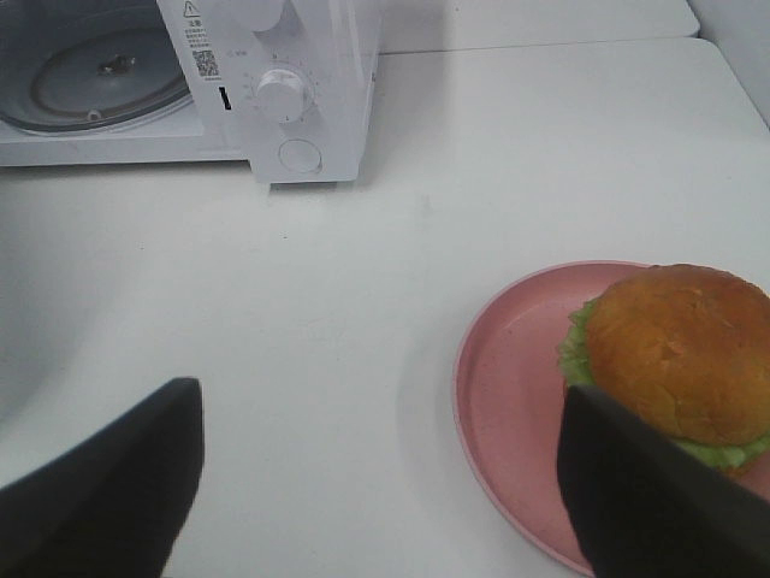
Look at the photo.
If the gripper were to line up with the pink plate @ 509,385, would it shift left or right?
right
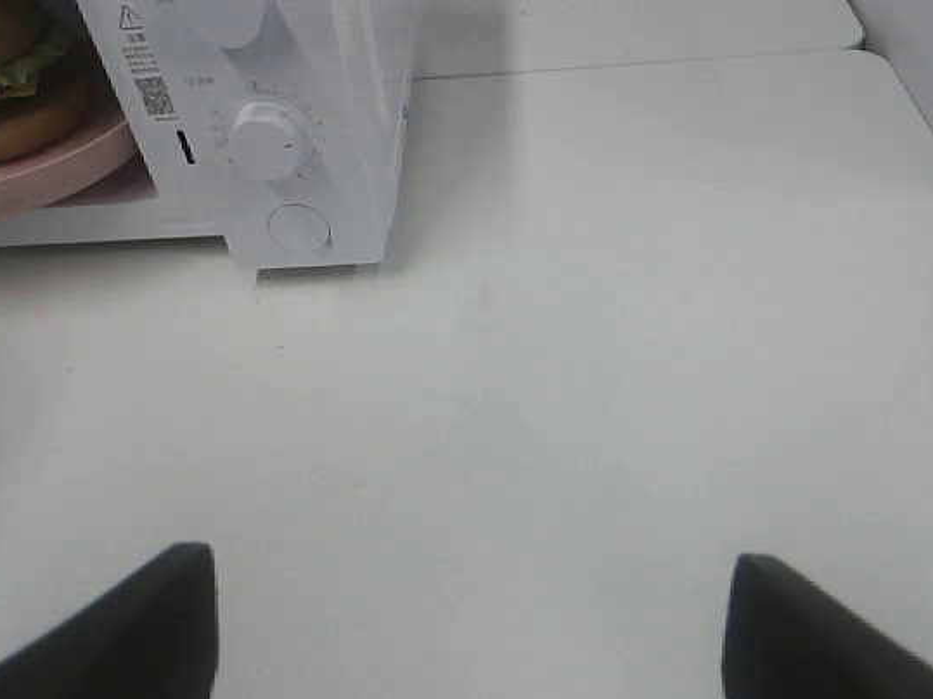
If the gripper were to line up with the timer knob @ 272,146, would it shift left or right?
left
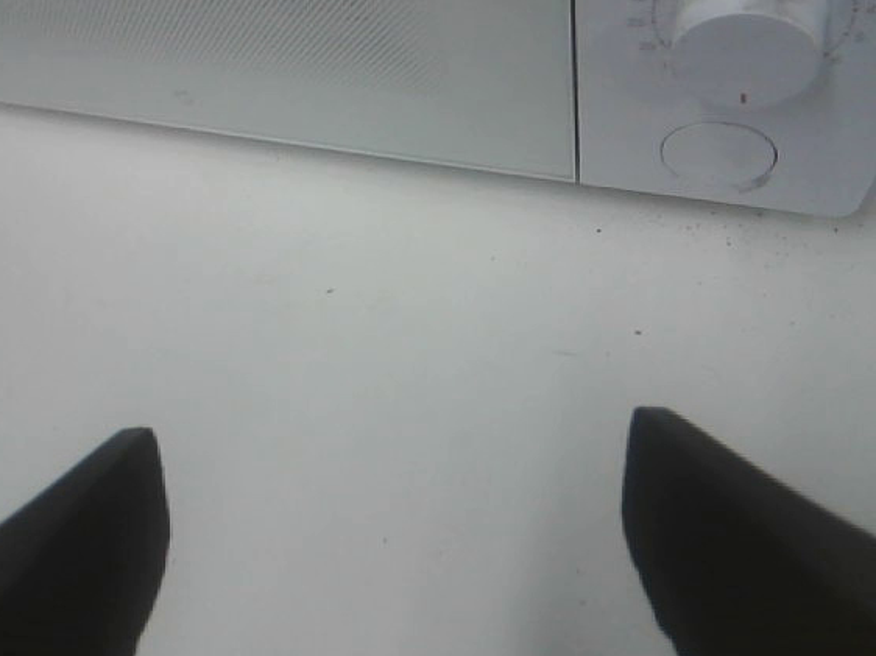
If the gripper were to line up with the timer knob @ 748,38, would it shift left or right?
right
